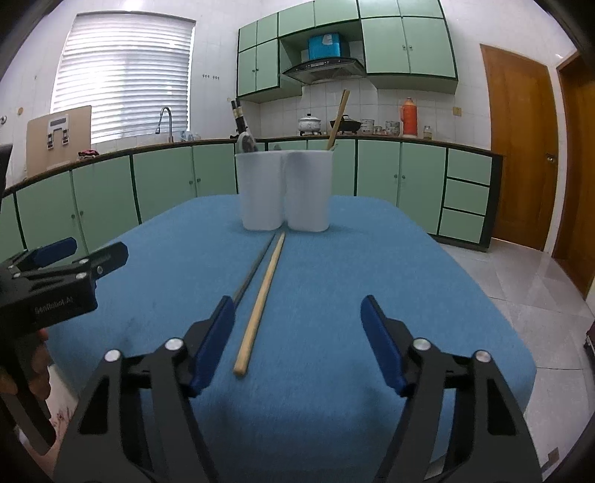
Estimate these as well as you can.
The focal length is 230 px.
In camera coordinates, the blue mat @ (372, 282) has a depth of 0.7 ft.
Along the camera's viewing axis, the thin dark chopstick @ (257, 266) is 0.8 ft out.
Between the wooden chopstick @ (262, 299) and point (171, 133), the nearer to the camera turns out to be the wooden chopstick @ (262, 299).
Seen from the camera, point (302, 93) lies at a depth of 7.4 ft.
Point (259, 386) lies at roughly 0.4 ft from the camera.
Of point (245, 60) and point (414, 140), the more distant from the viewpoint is point (245, 60).
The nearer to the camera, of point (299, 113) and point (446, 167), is point (446, 167).
